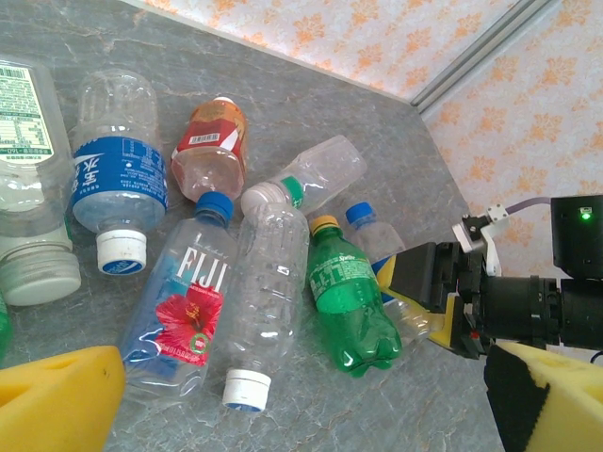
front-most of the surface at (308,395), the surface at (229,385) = The surface at (229,385)
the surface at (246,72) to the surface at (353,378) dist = 39 cm
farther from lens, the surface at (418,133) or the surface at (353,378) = The surface at (418,133)
